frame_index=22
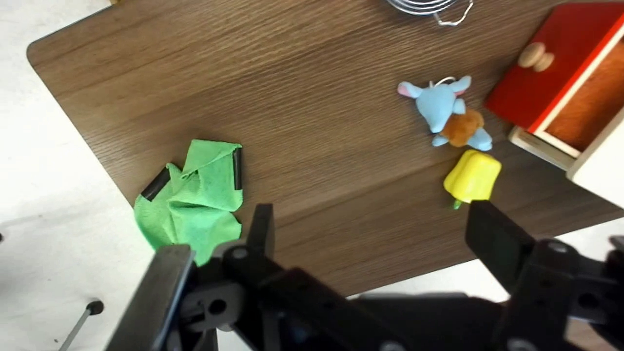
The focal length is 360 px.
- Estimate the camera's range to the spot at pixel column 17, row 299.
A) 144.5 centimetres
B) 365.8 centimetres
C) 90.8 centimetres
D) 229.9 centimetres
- A
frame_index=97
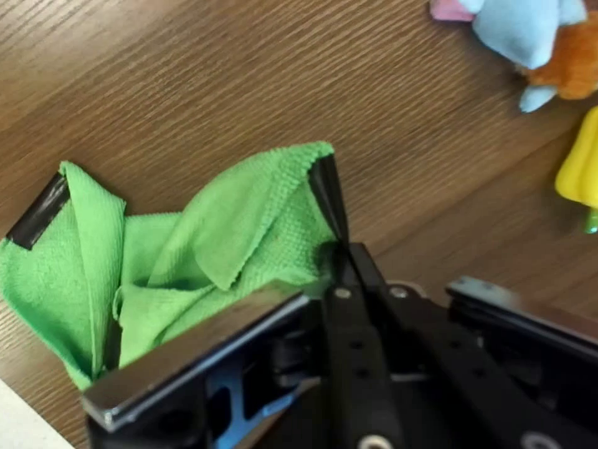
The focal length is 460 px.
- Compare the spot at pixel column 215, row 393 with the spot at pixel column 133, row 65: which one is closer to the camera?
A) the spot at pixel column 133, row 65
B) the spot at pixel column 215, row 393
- B
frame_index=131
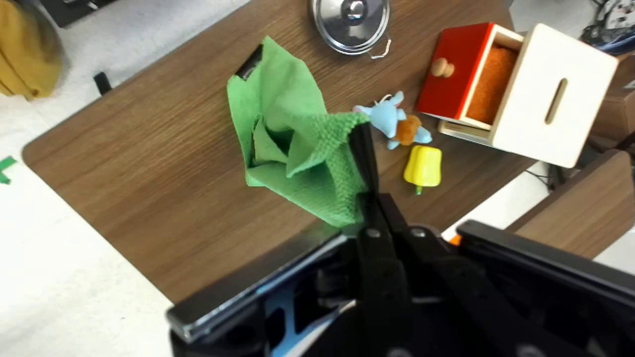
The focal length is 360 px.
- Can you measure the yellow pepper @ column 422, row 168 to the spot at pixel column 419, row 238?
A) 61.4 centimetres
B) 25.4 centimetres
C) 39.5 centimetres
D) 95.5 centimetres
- C
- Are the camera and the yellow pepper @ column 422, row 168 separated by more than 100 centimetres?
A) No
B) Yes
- A
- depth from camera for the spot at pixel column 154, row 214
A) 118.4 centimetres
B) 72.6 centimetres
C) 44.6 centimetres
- C
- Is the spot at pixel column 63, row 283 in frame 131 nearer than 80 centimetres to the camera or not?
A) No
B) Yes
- A
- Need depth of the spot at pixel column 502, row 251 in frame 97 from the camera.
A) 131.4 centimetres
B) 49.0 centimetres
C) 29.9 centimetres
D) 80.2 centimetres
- C
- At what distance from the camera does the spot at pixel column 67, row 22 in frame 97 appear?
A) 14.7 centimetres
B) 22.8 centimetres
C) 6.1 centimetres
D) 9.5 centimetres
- B
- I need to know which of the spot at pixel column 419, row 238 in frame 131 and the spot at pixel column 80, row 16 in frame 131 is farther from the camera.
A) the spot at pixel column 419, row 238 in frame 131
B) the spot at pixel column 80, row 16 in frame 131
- B
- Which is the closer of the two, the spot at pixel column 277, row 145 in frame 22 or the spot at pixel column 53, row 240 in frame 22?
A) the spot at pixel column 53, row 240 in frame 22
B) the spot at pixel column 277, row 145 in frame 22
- B
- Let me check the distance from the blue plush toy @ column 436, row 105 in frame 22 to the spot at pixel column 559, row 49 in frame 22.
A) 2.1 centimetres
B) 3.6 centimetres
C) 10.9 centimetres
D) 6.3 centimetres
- C
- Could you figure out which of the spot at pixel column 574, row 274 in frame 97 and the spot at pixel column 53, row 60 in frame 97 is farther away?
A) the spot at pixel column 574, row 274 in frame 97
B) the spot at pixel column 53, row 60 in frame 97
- A
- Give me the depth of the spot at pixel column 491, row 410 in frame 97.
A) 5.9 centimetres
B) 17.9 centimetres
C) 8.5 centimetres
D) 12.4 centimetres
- C
